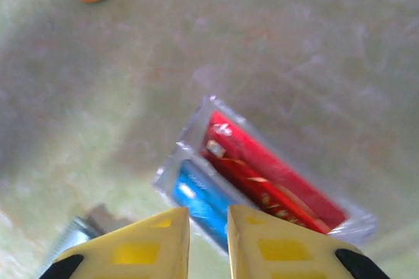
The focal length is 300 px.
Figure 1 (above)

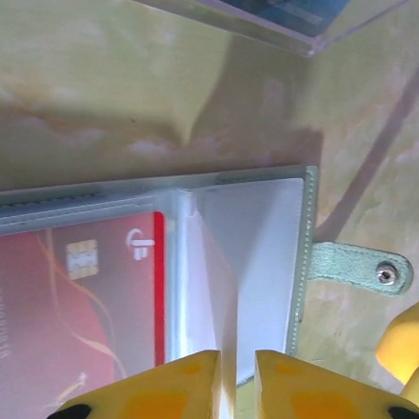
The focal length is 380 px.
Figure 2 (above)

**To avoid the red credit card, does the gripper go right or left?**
right

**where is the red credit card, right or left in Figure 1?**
right

